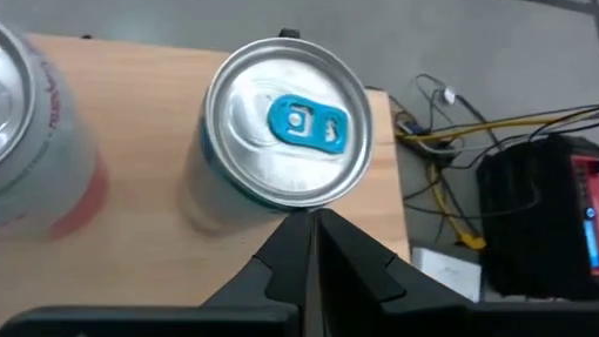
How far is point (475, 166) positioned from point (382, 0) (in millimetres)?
806

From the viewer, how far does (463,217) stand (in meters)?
1.518

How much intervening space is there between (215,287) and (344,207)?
0.218m

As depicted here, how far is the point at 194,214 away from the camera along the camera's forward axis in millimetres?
224

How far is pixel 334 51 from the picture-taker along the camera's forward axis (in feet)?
4.928

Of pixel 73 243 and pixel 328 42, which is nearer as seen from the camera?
pixel 73 243

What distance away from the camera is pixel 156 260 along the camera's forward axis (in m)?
0.212

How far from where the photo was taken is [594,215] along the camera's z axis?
48.88 inches

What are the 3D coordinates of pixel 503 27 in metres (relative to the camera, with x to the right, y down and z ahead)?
(1.002, -0.695, 1.902)

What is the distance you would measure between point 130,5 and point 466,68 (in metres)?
1.416

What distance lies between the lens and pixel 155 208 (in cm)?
21.7

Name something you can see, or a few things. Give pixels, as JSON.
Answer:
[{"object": "blue-tabbed can", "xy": [288, 134]}]

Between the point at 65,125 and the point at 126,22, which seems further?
the point at 126,22

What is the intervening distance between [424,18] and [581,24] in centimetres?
108.9

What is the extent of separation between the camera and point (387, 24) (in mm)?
1634

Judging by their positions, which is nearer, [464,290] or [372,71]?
[464,290]

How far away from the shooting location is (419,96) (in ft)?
5.282

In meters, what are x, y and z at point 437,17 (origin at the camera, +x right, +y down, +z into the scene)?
(0.627, -0.691, 1.752)
